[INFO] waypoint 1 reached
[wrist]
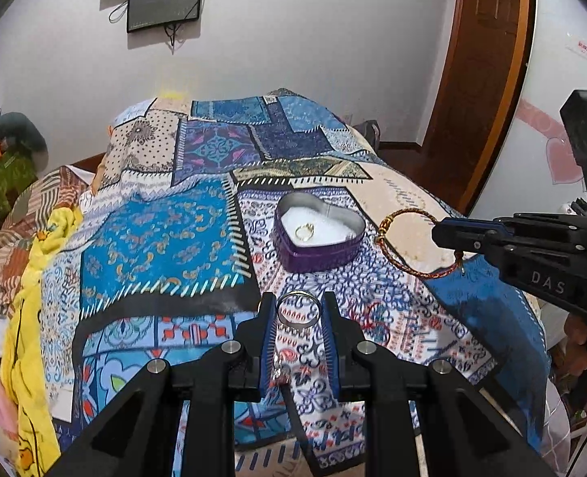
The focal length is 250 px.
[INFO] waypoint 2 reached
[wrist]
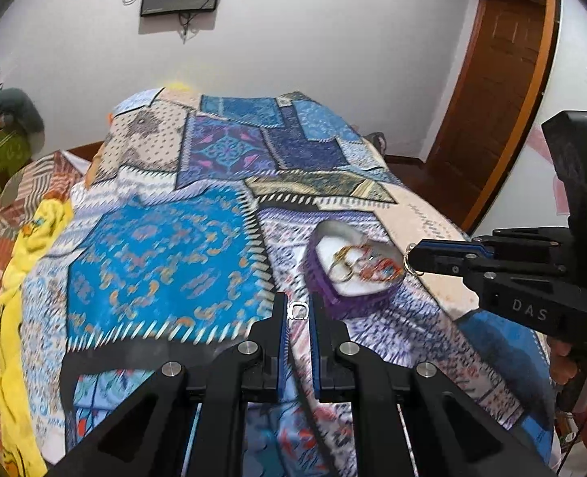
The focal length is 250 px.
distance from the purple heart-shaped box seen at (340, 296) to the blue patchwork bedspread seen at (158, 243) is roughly 0.182 m
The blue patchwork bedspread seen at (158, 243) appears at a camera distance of 0.226 m.
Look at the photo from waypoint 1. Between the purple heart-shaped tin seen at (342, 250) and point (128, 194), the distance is 0.408 m.
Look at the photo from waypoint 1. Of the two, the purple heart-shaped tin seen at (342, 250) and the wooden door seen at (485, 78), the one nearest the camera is the purple heart-shaped tin.
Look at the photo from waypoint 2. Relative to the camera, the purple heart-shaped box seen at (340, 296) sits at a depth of 0.182 m.
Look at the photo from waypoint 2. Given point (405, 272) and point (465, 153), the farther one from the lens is point (465, 153).
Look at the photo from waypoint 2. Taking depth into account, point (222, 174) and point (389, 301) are 0.367 m apart.
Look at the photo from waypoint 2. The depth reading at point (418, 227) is 0.347 m.
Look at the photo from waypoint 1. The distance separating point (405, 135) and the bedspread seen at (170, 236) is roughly 2.268 m.
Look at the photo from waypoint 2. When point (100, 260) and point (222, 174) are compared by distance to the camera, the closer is point (100, 260).
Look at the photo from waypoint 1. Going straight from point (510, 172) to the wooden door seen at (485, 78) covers 0.986 m.
